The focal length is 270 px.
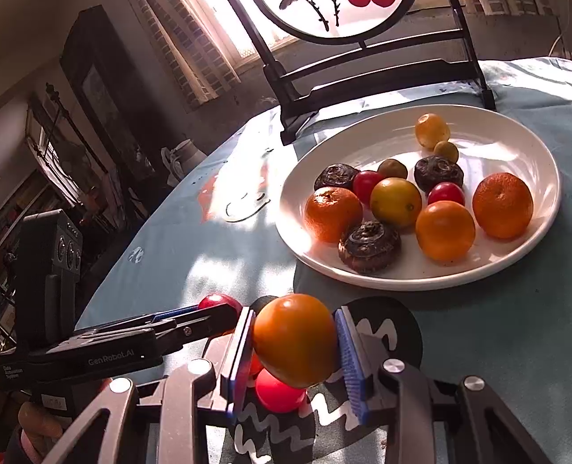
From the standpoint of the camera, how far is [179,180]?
44.79 inches

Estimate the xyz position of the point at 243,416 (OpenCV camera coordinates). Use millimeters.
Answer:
(-30, 123, 151)

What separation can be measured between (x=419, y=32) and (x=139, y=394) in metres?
1.106

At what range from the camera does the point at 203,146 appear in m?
1.518

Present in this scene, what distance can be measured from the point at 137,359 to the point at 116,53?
5.841 feet

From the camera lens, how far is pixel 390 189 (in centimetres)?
18.0

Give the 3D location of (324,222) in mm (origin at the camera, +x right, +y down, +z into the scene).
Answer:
(28, -7, 199)

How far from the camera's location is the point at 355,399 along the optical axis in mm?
70

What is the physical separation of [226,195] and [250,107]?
38.69 inches

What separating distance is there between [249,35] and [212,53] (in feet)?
2.526

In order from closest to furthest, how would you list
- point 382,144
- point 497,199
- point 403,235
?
point 497,199 → point 403,235 → point 382,144

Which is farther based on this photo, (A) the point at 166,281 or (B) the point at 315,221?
(A) the point at 166,281

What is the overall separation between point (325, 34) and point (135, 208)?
1907mm

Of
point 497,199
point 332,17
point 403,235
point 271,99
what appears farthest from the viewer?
point 271,99

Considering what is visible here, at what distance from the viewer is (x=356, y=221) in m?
0.196

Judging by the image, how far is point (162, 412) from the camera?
53 millimetres

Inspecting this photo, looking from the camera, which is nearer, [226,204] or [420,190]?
[420,190]

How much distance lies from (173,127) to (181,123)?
0.081 meters

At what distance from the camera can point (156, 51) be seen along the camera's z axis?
936mm

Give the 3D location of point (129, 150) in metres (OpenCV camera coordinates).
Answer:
(-1.029, -0.542, 1.529)

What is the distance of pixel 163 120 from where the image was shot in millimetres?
1474

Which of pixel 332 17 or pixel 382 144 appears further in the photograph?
pixel 332 17

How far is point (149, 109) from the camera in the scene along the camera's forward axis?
1392 millimetres
